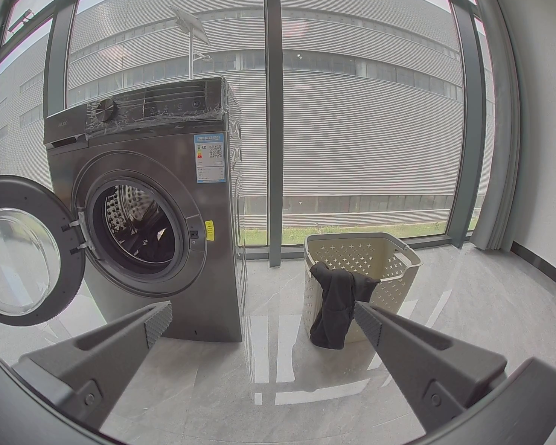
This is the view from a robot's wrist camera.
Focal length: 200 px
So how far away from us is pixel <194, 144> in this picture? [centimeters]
38 cm
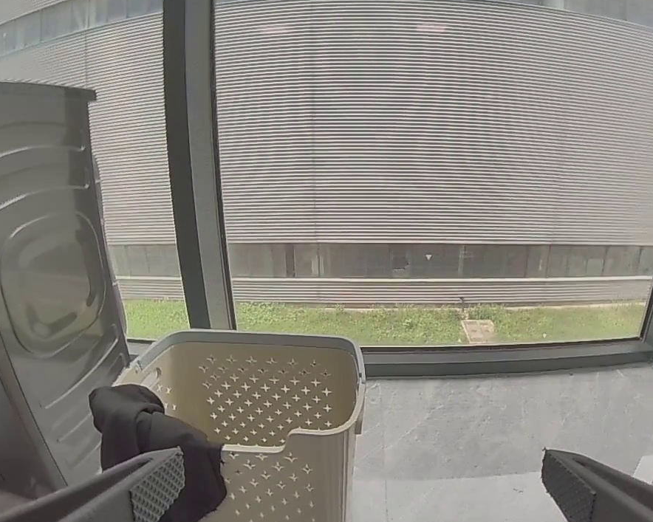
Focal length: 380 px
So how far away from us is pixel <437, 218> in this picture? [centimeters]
103 cm
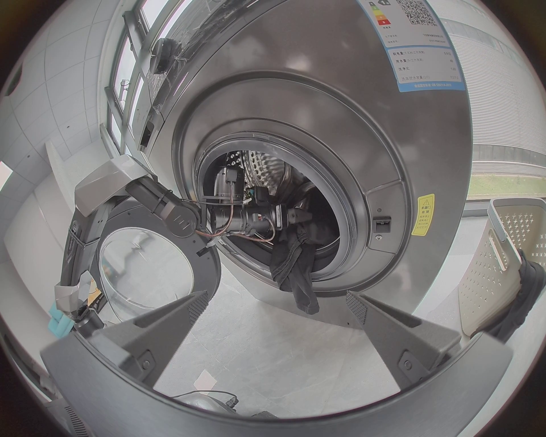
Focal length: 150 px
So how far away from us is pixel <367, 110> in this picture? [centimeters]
9 cm
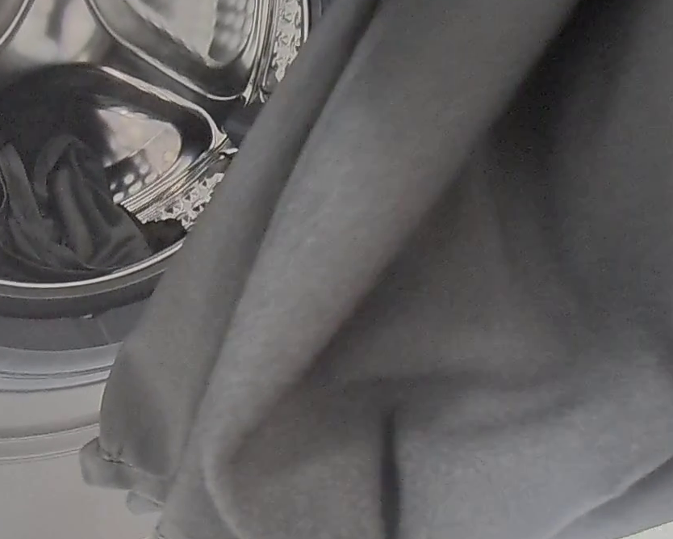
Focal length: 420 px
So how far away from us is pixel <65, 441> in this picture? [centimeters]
25 cm
